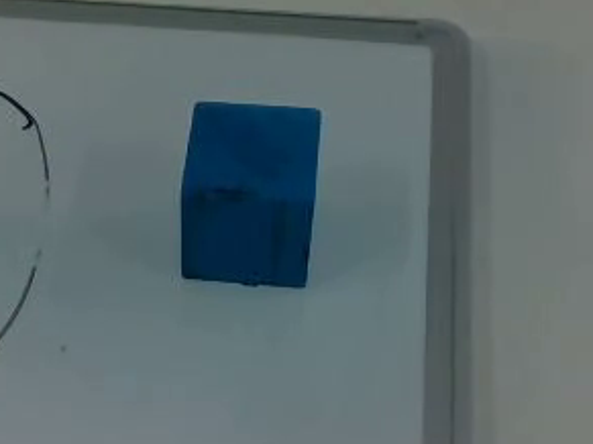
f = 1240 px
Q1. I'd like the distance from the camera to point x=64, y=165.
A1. Approximately 523 mm.

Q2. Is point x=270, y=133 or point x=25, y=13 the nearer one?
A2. Point x=270, y=133.

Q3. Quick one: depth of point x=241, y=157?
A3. Approximately 456 mm.

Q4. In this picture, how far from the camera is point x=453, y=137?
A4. Approximately 544 mm.

